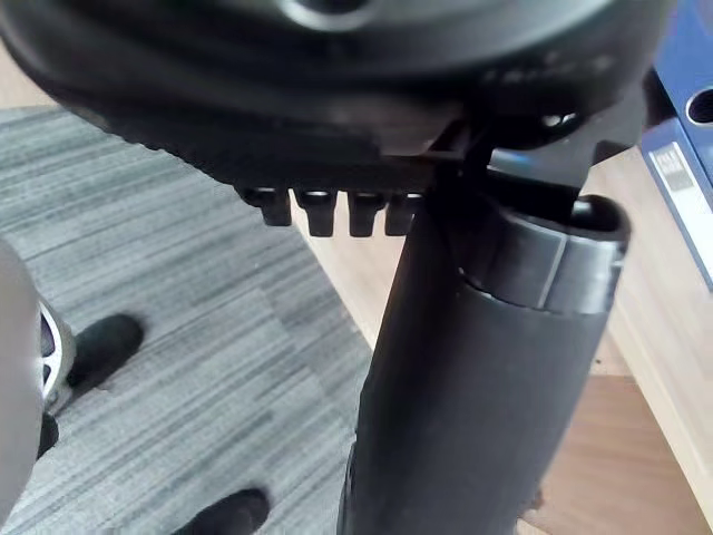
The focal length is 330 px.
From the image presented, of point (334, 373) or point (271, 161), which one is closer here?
point (271, 161)

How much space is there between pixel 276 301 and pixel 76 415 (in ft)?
1.02

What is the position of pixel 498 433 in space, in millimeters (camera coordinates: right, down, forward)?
(18, 20, 45)

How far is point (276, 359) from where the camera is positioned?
571mm

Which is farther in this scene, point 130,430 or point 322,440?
point 322,440

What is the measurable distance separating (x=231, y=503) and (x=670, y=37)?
71.0cm

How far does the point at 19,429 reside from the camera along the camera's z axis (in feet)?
0.41

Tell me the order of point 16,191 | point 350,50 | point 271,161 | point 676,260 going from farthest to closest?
point 16,191 > point 676,260 > point 271,161 > point 350,50

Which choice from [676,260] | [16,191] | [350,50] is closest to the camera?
[350,50]

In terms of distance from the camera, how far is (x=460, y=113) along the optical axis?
45mm

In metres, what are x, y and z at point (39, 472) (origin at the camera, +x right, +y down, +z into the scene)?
(-0.432, 0.246, 0.429)

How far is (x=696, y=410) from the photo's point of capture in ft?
0.81

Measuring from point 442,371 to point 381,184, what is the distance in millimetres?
50

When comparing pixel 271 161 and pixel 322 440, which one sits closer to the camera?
pixel 271 161

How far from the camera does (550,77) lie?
41 millimetres

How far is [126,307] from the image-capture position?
498mm

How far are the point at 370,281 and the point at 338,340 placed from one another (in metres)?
0.13

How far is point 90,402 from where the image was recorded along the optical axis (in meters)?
0.46

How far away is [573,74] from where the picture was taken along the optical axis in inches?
1.60

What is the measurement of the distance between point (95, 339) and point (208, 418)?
19.2cm

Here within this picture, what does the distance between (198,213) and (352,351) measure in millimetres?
360

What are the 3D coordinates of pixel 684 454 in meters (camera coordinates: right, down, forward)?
(0.239, 0.128, 0.247)

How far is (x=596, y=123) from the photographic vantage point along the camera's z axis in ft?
0.18
